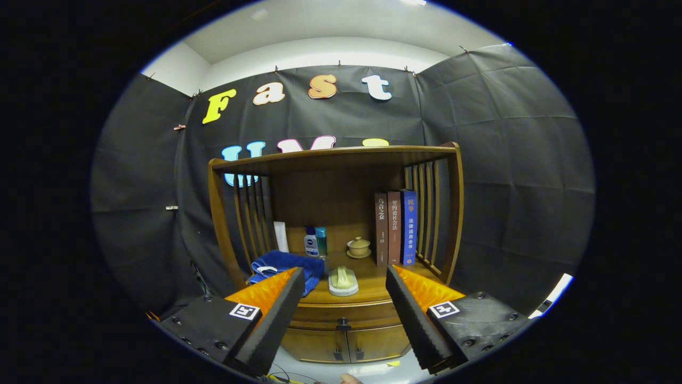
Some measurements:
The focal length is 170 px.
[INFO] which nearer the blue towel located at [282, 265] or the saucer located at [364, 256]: The blue towel.
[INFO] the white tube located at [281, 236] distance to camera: 58.9 centimetres.
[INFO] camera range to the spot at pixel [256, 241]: 49.6 centimetres.
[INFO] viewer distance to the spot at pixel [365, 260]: 56.6 centimetres.
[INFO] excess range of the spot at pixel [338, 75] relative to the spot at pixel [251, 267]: 61.6 centimetres.
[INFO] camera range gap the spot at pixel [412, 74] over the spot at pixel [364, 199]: 39.9 centimetres.
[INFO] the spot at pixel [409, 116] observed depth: 104.3 centimetres.
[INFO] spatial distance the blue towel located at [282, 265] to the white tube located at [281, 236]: 17.4 centimetres.
